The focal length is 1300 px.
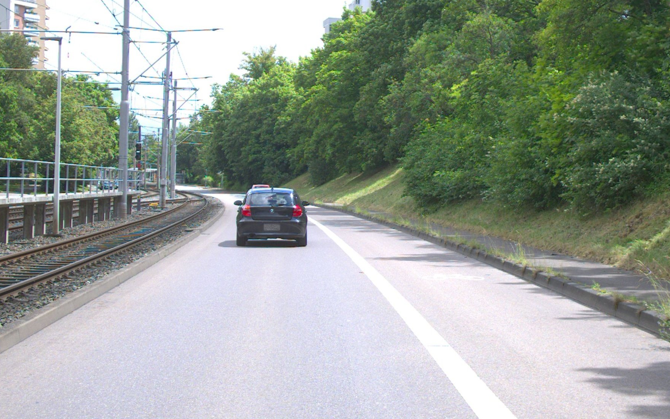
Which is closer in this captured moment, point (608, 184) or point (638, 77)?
point (608, 184)

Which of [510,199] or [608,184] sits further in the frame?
[510,199]

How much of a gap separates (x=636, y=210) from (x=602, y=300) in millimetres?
9898

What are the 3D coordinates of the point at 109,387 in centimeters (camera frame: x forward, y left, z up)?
(970, 168, -132)

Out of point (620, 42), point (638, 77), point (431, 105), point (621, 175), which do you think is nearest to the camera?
point (621, 175)

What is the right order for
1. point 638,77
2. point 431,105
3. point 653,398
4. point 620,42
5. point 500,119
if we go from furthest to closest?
point 431,105 > point 500,119 > point 638,77 > point 620,42 > point 653,398

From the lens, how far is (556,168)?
3083cm

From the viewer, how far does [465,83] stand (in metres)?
44.0

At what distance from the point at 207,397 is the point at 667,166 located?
686 inches

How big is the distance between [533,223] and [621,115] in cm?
729

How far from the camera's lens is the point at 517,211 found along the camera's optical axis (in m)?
36.7

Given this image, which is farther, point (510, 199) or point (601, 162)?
point (510, 199)

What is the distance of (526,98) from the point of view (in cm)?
3665

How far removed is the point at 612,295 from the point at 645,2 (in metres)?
13.6

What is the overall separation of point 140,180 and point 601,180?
30.7 m

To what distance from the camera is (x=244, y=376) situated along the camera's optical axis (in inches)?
403

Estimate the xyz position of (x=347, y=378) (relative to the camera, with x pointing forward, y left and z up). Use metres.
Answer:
(10.28, -0.10, -1.33)

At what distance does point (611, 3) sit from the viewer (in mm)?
27993

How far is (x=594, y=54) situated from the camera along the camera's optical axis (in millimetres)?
34394

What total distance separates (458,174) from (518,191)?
5.06m

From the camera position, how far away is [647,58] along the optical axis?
89.3 ft

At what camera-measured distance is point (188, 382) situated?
995 centimetres

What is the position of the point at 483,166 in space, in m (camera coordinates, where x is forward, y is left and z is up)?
(42.59, -4.88, 1.40)
